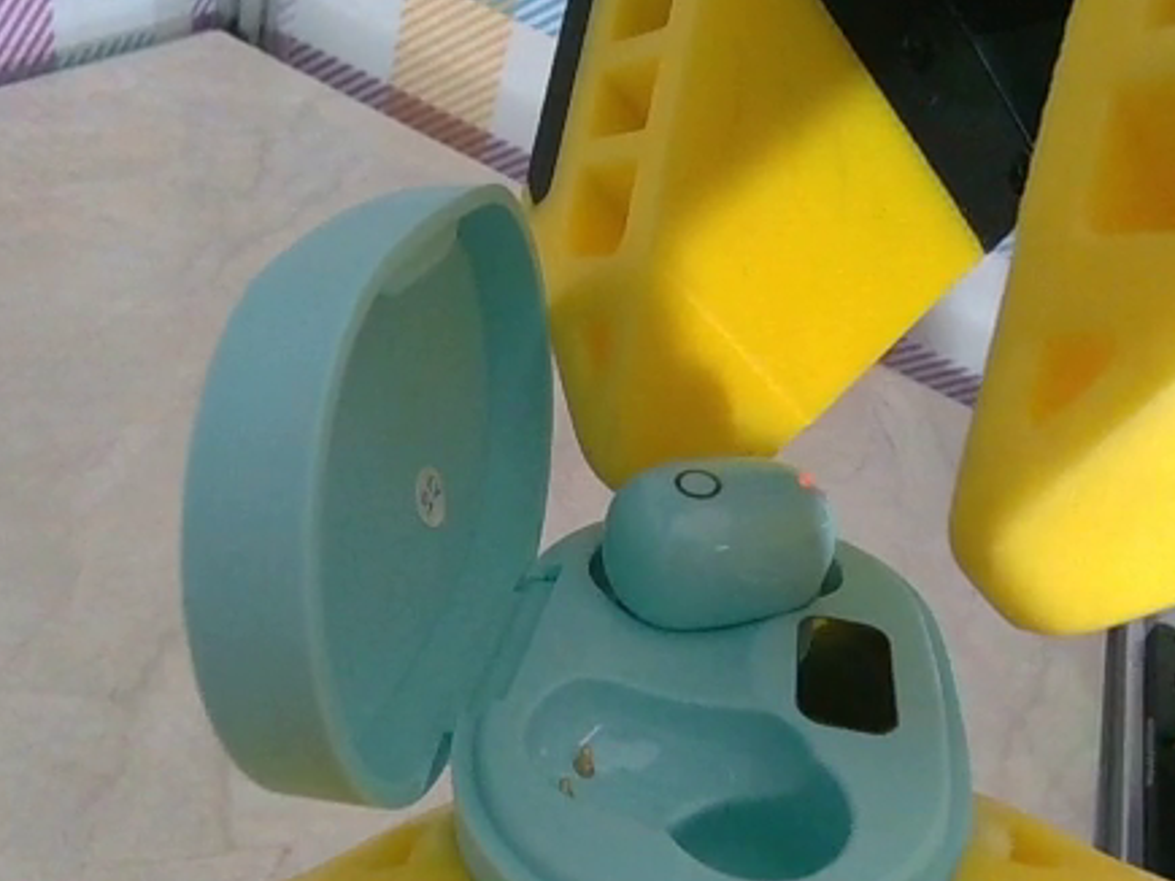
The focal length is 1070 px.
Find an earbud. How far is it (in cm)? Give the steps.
Pixel: (714, 541)
Opposite edges: (603, 544), (833, 544)
Size in pixels = 833 − 603 = 230 px
Physical size ≈ 2.0 cm
Distance = focal length × physical size / size in pixels = 1070 × 2.0 / 230 = 9.3 cm
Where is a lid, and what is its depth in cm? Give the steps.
Pixel: (366, 482)
Opposite edges: (367, 204), (367, 803)
Size in pixels = 803 − 204 = 599 px
Physical size ≈ 4.2 cm
Distance = focal length × physical size / size in pixels = 1070 × 4.2 / 599 = 7.5 cm
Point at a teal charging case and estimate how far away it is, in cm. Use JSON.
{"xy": [714, 820], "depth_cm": 8.0}
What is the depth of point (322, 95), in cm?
73.5
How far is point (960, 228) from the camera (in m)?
0.13
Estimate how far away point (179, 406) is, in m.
0.47
